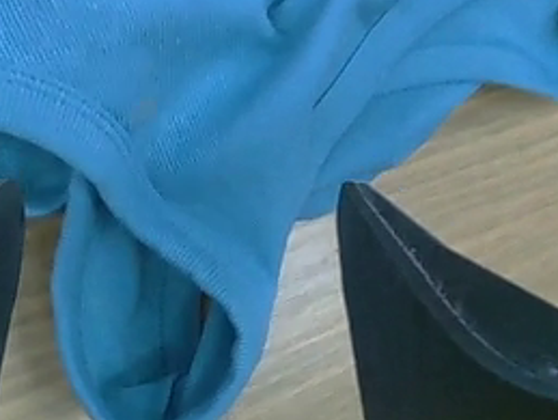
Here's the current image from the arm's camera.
As seen in the photo, which lies farther from the camera: pixel 371,61 or pixel 541,156?
Answer:
pixel 541,156
I need to know: is pixel 5,300 nearer the camera than pixel 138,147 is?
Answer:
yes
Tell me the distance from the camera to pixel 475,14.
Answer:
~30.9 centimeters
Give me the range from the camera to pixel 126,126.
Answer:
~25.4 centimeters
Is pixel 132,108 at less than 20 centimeters from the camera?
Answer:
no
what is distance between pixel 371,61 and pixel 132,108
Answer:
~8.7 centimeters
